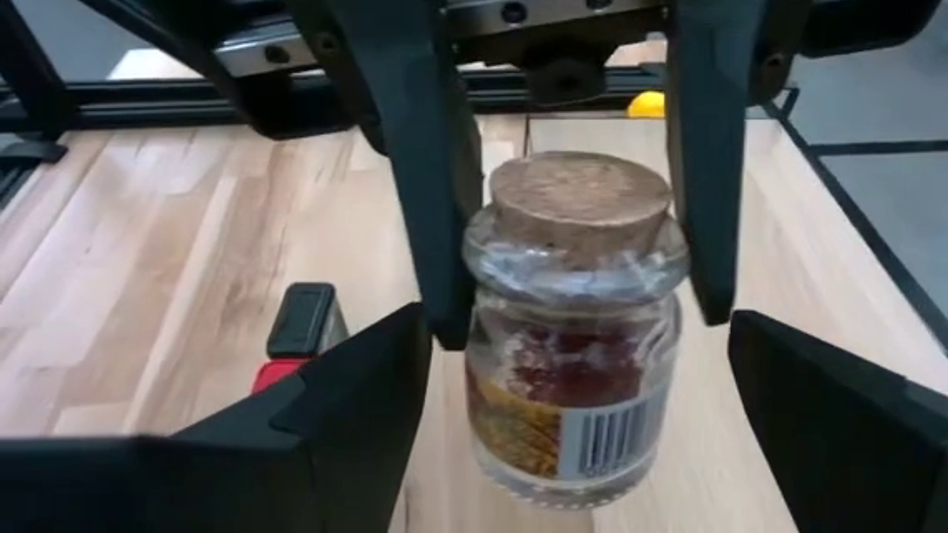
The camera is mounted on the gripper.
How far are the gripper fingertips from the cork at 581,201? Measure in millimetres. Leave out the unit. 35
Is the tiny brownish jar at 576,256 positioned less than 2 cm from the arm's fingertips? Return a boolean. false
